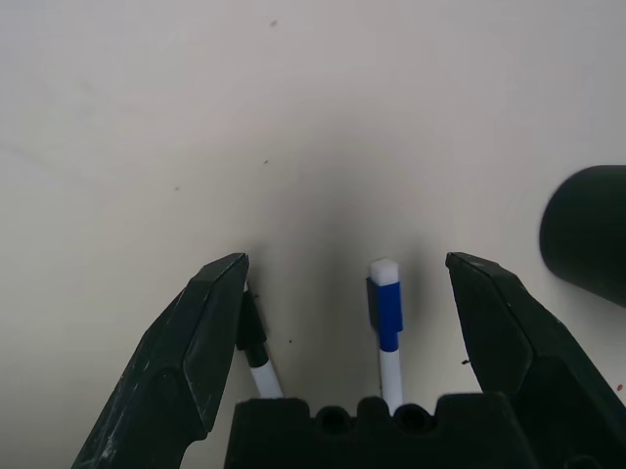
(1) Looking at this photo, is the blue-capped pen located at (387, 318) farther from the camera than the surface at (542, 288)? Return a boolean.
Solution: False
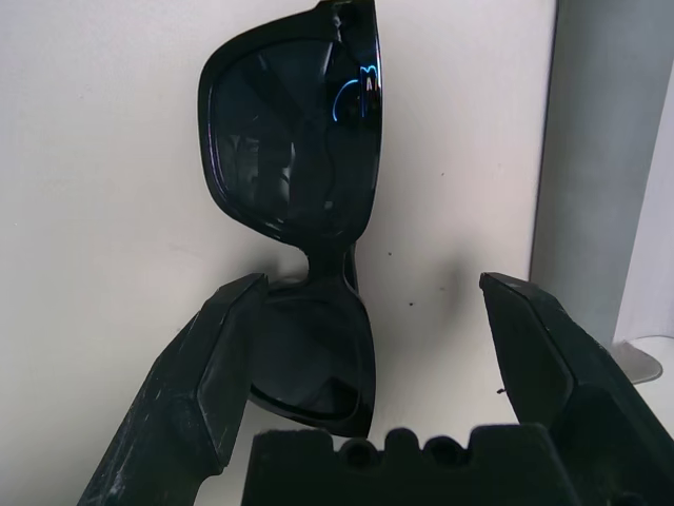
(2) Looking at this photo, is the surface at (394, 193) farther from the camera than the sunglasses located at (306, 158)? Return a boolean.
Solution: True
